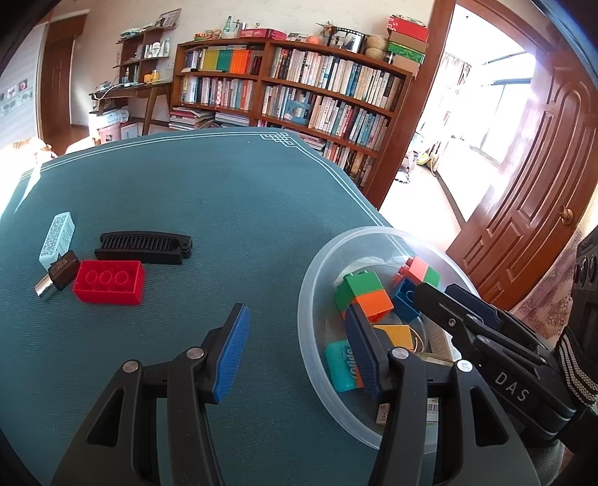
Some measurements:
Which is the closer of the two, the surface at x=247, y=348 or the surface at x=267, y=114?
1) the surface at x=267, y=114
2) the surface at x=247, y=348
2
Please report the distance between the lens and the surface at x=320, y=410.
1) 3.0 in
2) 5.2 in
2
Could you estimate how far the surface at x=144, y=174 is from the camera?
1) 1.3 in
2) 2.6 in
3) 10.6 in
4) 5.3 in
3
What's the camera's distance to the surface at x=287, y=402?
1) 3.2 in
2) 5.3 in
2
What depth would a depth sensor at the camera report for the surface at x=212, y=408?
1) 4.6 in
2) 9.1 in
1
Distance of the surface at x=144, y=174 relative to the surface at x=402, y=136?
1) 53.0 in
2) 81.8 in
1
What's the range from the camera to the surface at x=402, y=136?
1) 23.7 in
2) 44.9 in
2
